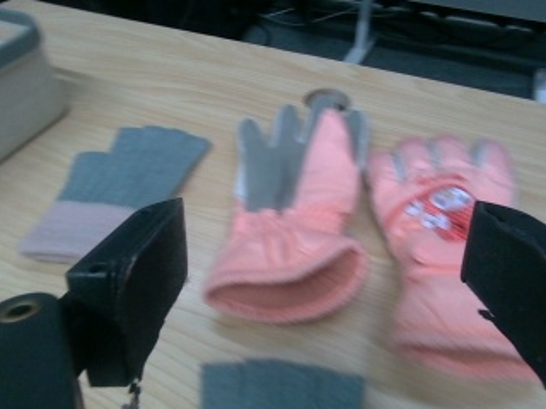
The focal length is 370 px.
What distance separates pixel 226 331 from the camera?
24.0cm

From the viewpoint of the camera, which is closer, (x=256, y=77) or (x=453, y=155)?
(x=453, y=155)

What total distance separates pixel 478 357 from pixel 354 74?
33.2cm

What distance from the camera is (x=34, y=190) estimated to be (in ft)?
1.074

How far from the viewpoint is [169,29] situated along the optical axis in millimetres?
519

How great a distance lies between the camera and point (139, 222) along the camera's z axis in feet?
0.266

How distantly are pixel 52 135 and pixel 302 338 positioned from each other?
0.317 m

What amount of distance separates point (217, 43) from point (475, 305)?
0.441 metres

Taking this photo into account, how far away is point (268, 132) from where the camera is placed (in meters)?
0.369

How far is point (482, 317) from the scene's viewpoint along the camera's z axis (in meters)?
0.182

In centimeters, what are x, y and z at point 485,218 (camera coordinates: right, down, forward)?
(5.0, 0.3, 8.5)

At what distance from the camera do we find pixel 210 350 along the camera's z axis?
23.3cm

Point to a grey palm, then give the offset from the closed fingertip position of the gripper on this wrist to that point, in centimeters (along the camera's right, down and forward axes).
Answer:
[270,172], offset (-1.5, -3.0, 17.2)

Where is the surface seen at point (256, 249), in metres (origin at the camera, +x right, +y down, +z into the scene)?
(-0.009, 0.027, 0.223)

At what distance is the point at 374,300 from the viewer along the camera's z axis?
24.9 centimetres

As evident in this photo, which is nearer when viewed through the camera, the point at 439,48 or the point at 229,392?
the point at 229,392

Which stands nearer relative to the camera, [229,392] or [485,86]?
[229,392]

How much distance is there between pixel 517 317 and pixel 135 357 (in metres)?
0.078
